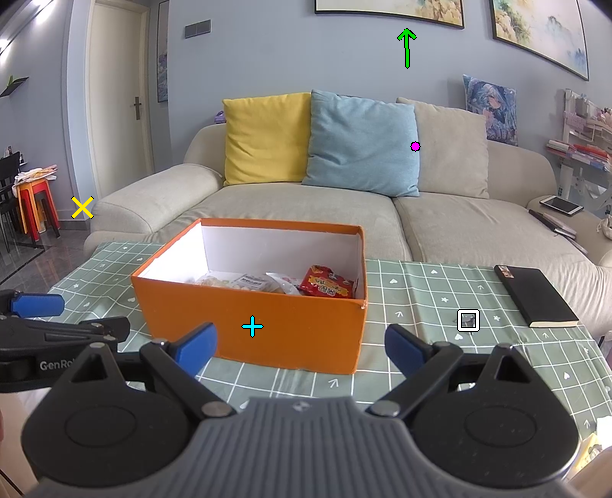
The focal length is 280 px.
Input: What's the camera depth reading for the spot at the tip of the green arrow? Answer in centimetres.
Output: I'd say 102.7 cm.
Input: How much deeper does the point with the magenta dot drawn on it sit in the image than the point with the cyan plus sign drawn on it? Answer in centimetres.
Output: 65.9 cm, approximately.
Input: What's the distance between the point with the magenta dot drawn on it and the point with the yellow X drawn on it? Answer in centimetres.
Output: roughly 234.8 cm
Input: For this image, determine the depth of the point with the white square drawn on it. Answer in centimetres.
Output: Looks like 41.0 cm.
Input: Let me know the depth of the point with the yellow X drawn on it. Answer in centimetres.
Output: The point with the yellow X drawn on it sits about 178.2 cm away.
